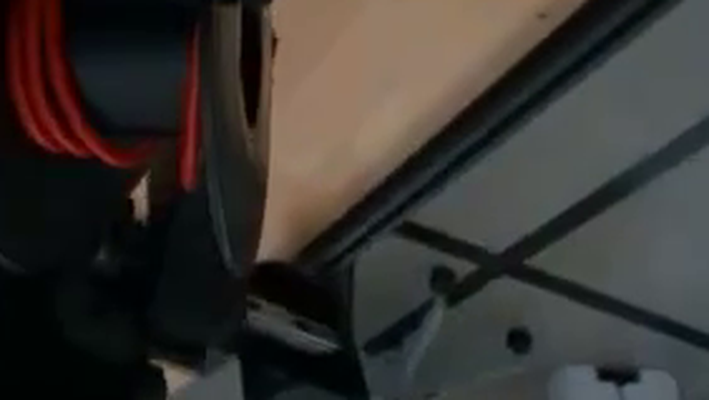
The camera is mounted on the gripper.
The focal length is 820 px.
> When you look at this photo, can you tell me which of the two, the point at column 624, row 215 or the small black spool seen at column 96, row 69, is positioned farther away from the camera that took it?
The point at column 624, row 215.
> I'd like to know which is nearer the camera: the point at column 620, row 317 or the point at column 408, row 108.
The point at column 408, row 108.
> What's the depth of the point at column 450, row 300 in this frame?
Approximately 2.218 m.
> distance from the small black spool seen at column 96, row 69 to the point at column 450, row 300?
Approximately 2.135 m.
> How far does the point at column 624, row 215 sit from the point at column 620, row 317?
Approximately 0.486 m.
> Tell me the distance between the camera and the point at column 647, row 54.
Approximately 1.460 m.
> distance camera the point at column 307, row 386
Approximately 0.240 m.
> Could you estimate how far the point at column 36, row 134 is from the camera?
Approximately 0.124 m.
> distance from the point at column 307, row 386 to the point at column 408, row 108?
Approximately 0.229 m.
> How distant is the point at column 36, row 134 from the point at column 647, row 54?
Approximately 1.471 m.
